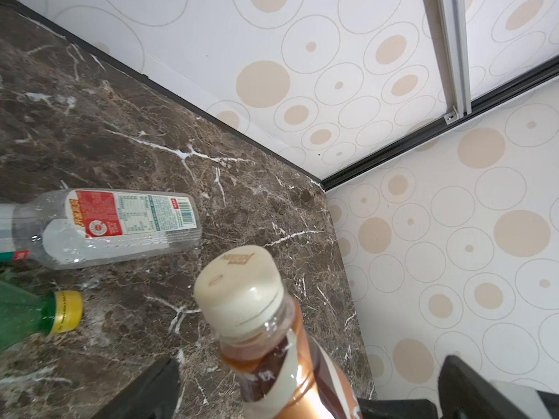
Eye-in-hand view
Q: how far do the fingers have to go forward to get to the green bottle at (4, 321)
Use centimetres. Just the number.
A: 6.5
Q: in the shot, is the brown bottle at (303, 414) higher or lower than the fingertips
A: lower
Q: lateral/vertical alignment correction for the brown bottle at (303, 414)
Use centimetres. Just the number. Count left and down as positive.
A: (0.1, 2.9)
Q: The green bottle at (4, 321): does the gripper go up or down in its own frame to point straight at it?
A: down
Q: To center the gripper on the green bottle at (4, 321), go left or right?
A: left
